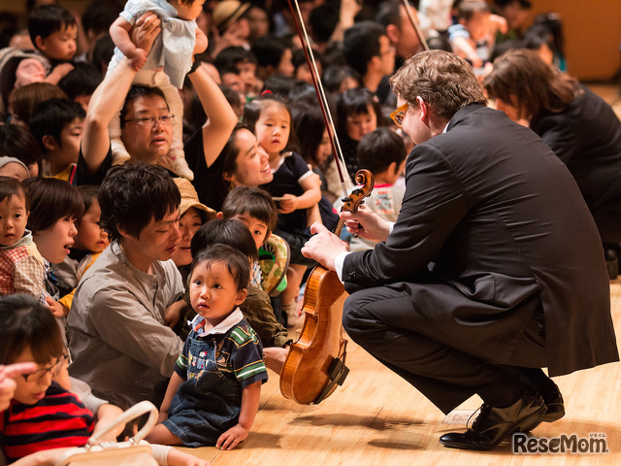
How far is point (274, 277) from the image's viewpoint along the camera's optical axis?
7.39 meters

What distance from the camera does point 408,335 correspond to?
18.0 feet

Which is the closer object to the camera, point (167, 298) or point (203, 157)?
point (167, 298)

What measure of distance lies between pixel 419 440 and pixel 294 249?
9.16ft

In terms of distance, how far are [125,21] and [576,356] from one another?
90.9 inches

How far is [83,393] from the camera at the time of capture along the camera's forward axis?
472cm

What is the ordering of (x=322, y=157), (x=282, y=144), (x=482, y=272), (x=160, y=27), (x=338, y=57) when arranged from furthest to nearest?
(x=338, y=57) → (x=322, y=157) → (x=282, y=144) → (x=160, y=27) → (x=482, y=272)

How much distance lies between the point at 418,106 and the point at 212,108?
1.80m

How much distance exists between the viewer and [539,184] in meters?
5.43

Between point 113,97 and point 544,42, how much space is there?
11379 millimetres

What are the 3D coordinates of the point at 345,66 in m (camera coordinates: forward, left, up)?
(13.14, -0.27, 1.26)

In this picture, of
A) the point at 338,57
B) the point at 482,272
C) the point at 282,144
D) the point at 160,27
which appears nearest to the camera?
the point at 482,272

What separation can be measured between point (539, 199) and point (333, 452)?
1.03 meters

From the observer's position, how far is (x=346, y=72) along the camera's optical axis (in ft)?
40.9

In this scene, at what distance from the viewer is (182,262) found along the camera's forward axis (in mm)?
6969

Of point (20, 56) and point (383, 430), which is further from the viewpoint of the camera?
point (20, 56)

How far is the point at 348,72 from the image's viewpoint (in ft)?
41.0

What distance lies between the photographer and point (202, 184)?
7875 millimetres

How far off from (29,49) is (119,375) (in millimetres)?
5423

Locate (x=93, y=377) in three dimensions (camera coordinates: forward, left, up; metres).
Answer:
(5.70, 0.71, -0.47)

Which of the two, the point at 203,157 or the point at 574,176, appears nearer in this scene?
the point at 203,157

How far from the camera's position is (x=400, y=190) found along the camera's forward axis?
8430mm

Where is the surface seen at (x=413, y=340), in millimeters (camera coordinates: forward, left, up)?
(5469, -325, -338)
